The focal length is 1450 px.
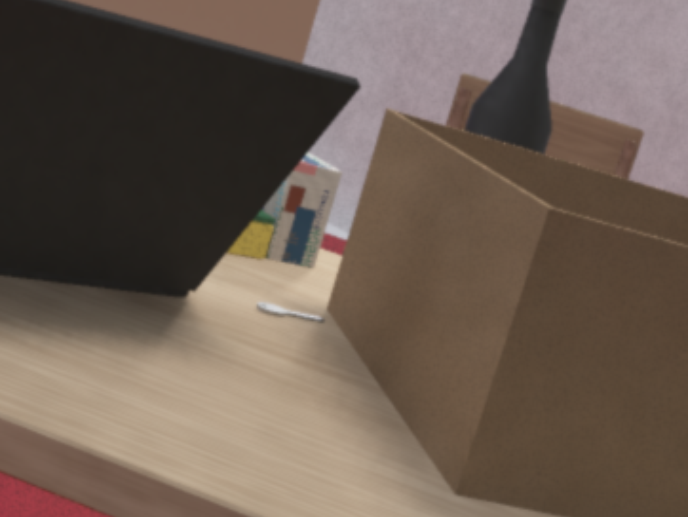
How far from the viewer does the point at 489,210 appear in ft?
2.86

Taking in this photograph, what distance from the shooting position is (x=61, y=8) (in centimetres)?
82.7

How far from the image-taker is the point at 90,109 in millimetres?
897

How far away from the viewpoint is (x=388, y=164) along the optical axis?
3.658 feet

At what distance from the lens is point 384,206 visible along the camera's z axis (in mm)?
1097
